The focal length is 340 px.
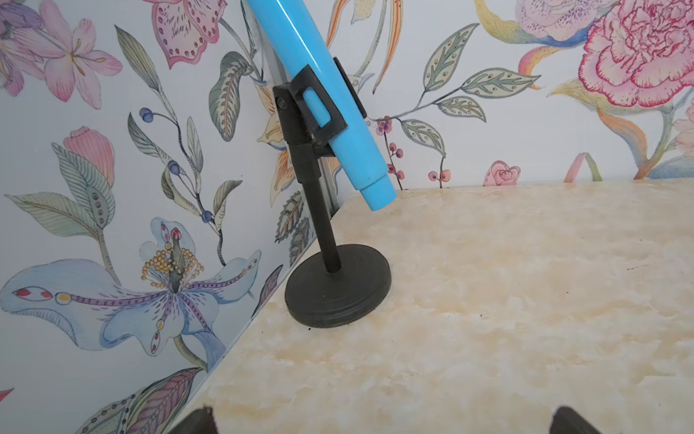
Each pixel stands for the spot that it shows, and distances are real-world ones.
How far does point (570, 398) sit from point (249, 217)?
0.38m

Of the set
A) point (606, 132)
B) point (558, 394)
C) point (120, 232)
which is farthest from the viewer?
point (606, 132)

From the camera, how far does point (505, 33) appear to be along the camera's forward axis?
39.2cm

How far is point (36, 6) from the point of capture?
0.28 metres

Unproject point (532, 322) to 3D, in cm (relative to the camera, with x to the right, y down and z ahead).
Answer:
(15.2, 8.1, 25.9)

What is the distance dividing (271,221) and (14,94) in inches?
10.46

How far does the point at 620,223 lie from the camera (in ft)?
1.10

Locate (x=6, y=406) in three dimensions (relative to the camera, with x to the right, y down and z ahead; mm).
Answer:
(-221, 117, 244)

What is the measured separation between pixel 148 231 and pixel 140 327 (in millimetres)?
81

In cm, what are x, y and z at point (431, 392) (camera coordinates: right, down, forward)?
(6.2, 11.8, 23.4)

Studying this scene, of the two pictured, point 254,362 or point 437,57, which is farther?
point 437,57

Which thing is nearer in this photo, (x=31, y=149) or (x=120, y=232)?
(x=31, y=149)

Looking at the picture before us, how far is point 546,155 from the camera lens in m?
0.43

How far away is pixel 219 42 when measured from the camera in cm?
41.7

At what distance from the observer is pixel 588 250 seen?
311mm

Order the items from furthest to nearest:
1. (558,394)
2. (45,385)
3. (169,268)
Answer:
(169,268)
(45,385)
(558,394)

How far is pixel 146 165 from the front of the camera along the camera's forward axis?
33.8 centimetres

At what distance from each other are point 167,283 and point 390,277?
0.22 m

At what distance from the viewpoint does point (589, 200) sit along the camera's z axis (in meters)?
0.38

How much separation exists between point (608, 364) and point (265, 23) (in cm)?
32.2

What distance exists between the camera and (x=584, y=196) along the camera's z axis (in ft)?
1.29

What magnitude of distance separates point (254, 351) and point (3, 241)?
0.606 ft

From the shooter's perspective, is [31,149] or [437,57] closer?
[31,149]
